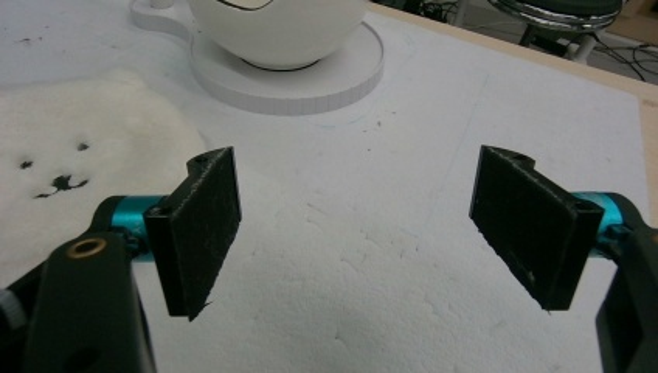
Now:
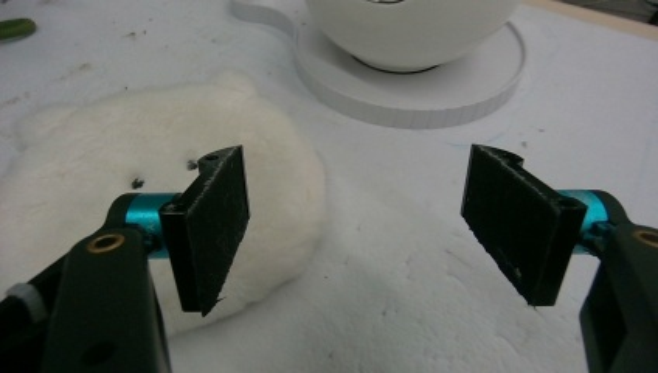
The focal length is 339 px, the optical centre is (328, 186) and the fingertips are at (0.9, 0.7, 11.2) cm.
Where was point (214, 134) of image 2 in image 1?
[104, 120]
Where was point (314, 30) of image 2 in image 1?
[206, 36]
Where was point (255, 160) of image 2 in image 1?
[141, 141]
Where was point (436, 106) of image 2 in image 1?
[309, 95]
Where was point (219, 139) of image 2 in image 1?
[109, 124]
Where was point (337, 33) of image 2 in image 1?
[222, 38]
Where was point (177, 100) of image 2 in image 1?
[67, 92]
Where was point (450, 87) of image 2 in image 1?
[322, 81]
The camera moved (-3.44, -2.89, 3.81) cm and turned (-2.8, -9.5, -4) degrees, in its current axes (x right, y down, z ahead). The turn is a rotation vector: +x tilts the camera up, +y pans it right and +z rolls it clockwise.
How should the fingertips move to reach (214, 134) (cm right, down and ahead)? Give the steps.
In image 1: (104, 120)
Lens distortion: small
Without the rotation = (104, 120) rotated by (2.8, 9.5, 4) degrees = (181, 97)
Parallax in y = 97 - 134 = -37 px
Pixels from centre = 97 - 186 = -89 px
Depth = (focal length · move down - pixels from centre · move ahead) / parallax = (339 · (-2.89) - (-89) · 3.81) / (-37) = (-979.71 - (-339.09)) / (-37) = -640.62 / (-37) = 17.3 cm
Right of the camera = (x - centre x) · depth / focal length = (214 - 328) · 17.3 / 339 = -5.8 cm
Down from the camera = (y - centre y) · depth / focal length = (134 - 186) · 17.3 / 339 = -2.7 cm
Offset = (right, down, depth) - fingertips = (-5.8, -2.7, 17.3) - (0.9, 0.7, 11.2) = (-6.7, -3.4, 6.1) cm
Would the fingertips close on that exact spot? no
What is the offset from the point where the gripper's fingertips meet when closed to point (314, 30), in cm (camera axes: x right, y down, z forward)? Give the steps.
In image 1: (206, 36)
Lens distortion: small
Without the rotation = (206, 36) rotated by (2.8, 9.5, 4) degrees = (275, 16)
Parallax in x = 275 - 314 = -39 px
Pixels from centre = 275 - 328 = -53 px
Depth = (focal length · move right - pixels from centre · move ahead) / parallax = (339 · (-3.44) - (-53) · 3.81) / (-39) = (-1166.16 - (-201.93)) / (-39) = -964.23 / (-39) = 24.7 cm
Right of the camera = (x - centre x) · depth / focal length = (314 - 328) · 24.7 / 339 = -1.0 cm
Down from the camera = (y - centre y) · depth / focal length = (30 - 186) · 24.7 / 339 = -11.4 cm
Offset = (right, down, depth) - fingertips = (-1.0, -11.4, 24.7) - (0.9, 0.7, 11.2) = (-1.9, -12.1, 13.5) cm
Would the fingertips close on that exact spot? no
